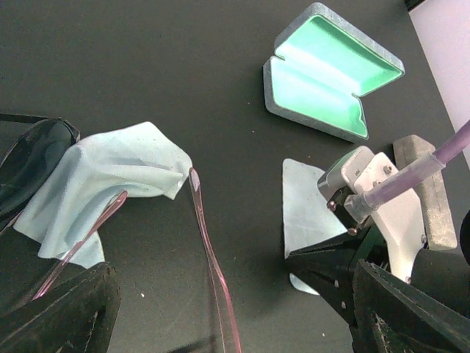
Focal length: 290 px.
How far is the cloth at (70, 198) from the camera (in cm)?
18.9
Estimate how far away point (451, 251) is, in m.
0.450
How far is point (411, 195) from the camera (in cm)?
18.7
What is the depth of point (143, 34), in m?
0.251
